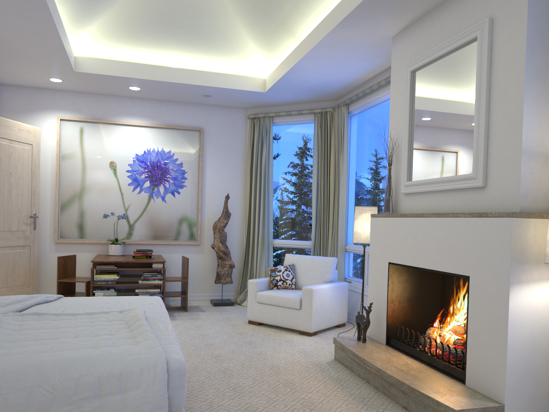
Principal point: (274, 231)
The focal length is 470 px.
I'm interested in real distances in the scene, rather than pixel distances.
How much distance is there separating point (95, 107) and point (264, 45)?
2180 mm

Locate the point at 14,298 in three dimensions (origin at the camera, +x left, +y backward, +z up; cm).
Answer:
(151, -276, -39)

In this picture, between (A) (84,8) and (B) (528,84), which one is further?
(A) (84,8)

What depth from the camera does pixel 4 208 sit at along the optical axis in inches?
191

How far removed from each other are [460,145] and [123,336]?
7.16 ft

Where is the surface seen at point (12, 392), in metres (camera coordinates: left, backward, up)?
(0.90, -1.64, -0.55)

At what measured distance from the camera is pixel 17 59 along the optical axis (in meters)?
4.45

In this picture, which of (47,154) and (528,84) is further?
(47,154)

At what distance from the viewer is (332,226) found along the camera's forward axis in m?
5.51

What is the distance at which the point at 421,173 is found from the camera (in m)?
3.25

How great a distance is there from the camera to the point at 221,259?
5.89m

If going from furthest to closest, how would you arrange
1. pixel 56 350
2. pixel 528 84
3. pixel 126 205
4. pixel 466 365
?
pixel 126 205
pixel 466 365
pixel 528 84
pixel 56 350

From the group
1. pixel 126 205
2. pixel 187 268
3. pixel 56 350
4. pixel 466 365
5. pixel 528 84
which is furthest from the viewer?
pixel 126 205

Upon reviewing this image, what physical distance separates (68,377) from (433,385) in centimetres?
189

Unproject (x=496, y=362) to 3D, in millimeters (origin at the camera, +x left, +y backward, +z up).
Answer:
(-1134, -2428, -669)

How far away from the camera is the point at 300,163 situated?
5.90m

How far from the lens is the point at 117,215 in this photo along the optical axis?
5710 millimetres

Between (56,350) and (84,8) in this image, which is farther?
(84,8)

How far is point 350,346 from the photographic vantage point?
3.40 meters

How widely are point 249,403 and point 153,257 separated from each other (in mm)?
2979

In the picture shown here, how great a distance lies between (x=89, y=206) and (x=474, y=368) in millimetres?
4586

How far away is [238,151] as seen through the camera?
6123mm

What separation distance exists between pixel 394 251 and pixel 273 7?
7.98 ft
